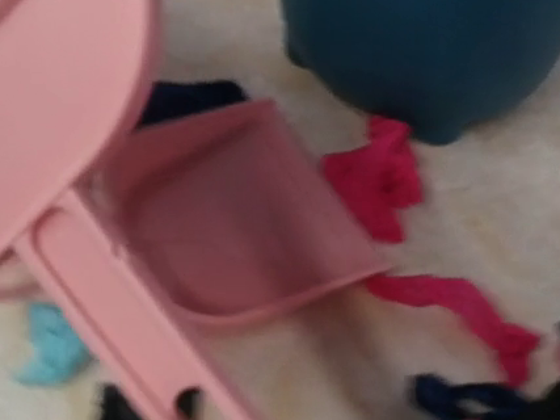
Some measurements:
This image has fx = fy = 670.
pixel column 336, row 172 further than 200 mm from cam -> Yes.
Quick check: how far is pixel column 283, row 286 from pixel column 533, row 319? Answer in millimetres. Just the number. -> 138
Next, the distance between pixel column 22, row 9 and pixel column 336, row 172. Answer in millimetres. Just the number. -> 272
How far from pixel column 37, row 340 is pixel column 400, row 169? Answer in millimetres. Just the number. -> 224
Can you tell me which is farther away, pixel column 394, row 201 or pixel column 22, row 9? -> pixel column 394, row 201
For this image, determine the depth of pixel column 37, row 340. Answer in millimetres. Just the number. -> 321
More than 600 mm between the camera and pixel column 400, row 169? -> No.
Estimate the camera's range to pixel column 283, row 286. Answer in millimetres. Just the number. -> 361
